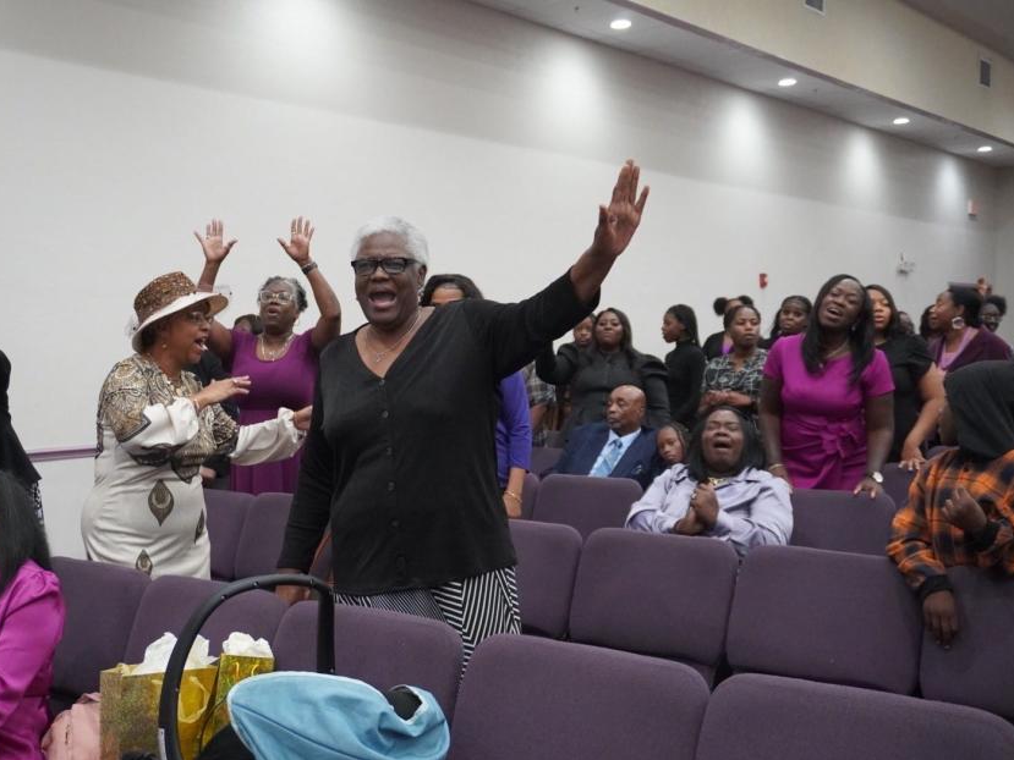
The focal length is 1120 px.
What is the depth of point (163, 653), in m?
2.19
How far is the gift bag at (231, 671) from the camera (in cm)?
216.6
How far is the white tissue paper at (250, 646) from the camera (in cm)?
222.3
